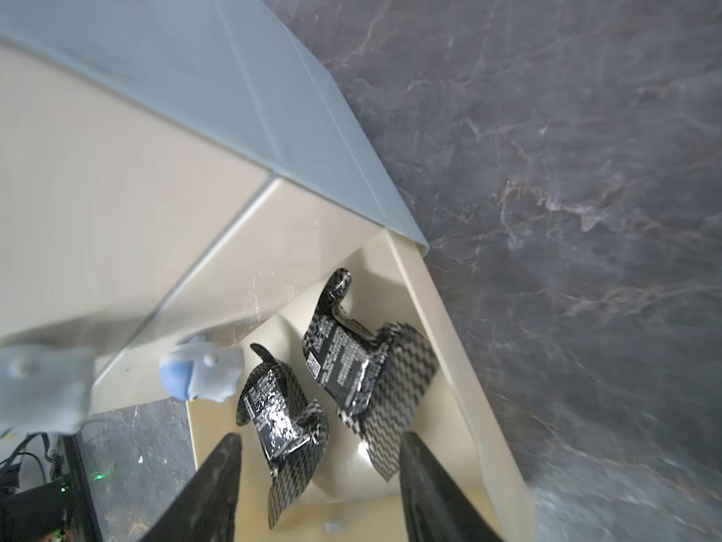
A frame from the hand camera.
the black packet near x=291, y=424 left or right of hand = Left
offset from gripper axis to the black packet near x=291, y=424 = 17 millimetres to the left, 62 millimetres down
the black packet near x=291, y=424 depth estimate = 172 millimetres
